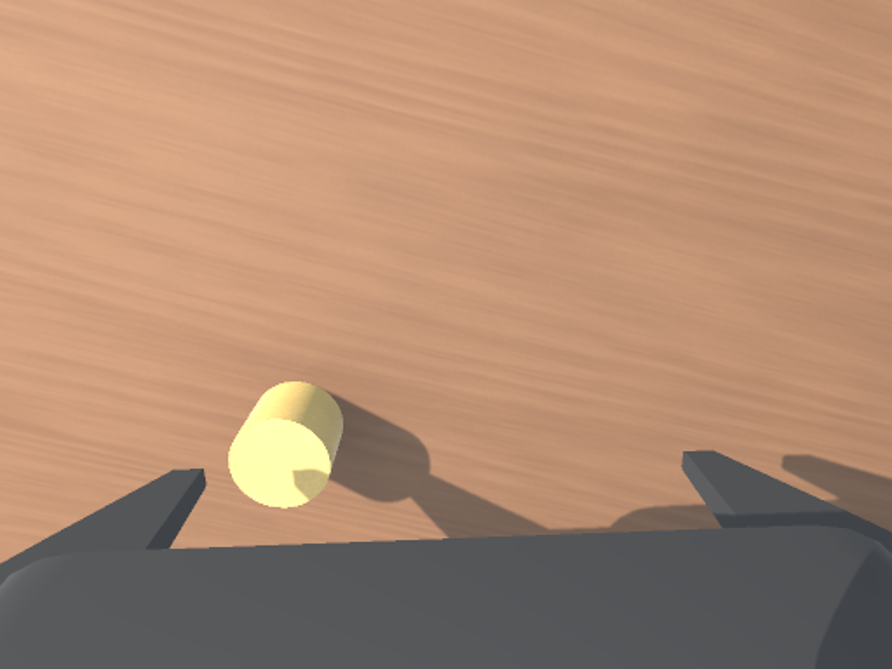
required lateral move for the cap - left
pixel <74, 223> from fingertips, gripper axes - 3.3 inches left, 1.7 inches up, 1.5 inches forward
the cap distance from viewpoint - 5.4 inches
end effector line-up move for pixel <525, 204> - 0.8 inches right, 1.8 inches up
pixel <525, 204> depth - 5.6 inches
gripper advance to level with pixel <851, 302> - 1.4 inches
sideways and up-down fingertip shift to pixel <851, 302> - 3.9 inches right, 0.9 inches up
